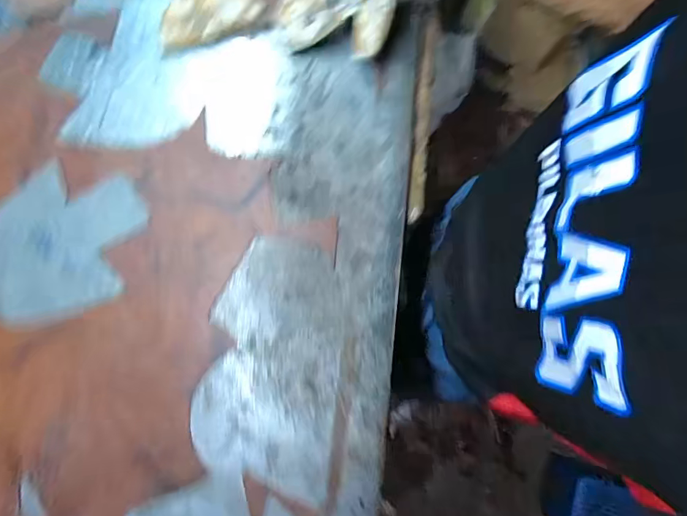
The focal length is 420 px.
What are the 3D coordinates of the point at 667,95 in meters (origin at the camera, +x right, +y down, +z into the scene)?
(0.173, -0.086, 0.221)

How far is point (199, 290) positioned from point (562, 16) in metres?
0.504

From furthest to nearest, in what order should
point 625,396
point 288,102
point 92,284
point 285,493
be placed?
1. point 288,102
2. point 92,284
3. point 285,493
4. point 625,396

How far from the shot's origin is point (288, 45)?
58.2 cm

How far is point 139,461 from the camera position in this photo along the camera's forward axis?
47.4 centimetres

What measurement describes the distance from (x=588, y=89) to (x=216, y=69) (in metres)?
0.482

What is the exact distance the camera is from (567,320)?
275 millimetres

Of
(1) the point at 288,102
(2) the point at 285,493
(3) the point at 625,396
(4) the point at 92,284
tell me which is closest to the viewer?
(3) the point at 625,396

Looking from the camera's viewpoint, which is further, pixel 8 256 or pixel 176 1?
pixel 176 1

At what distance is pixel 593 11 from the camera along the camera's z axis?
1.356 ft

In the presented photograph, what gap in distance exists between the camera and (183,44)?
60.0 cm

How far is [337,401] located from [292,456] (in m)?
0.079

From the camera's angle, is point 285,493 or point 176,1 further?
point 176,1

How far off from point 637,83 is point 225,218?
0.440 metres

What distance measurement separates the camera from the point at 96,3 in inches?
24.43

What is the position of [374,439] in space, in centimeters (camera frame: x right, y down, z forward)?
(3.5, 20.7, 46.8)

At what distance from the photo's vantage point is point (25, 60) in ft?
1.979

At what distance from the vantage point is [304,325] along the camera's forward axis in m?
0.509

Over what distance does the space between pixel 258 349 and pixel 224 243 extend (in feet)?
0.463

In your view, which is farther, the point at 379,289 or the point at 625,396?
the point at 379,289

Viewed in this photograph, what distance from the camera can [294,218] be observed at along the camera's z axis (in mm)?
541

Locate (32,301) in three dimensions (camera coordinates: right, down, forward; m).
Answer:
(-0.366, 0.053, 0.504)

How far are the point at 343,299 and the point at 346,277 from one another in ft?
0.094
